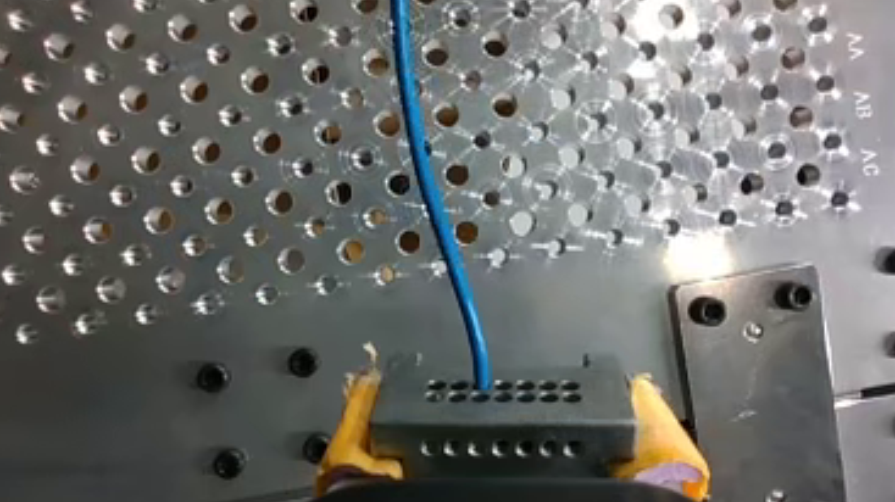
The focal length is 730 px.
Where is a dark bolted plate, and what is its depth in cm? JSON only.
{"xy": [757, 393], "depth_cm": 25.8}
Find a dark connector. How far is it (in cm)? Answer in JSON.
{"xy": [501, 417], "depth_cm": 11.1}
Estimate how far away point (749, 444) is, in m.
0.26
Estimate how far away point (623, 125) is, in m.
0.25
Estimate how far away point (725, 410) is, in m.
0.26
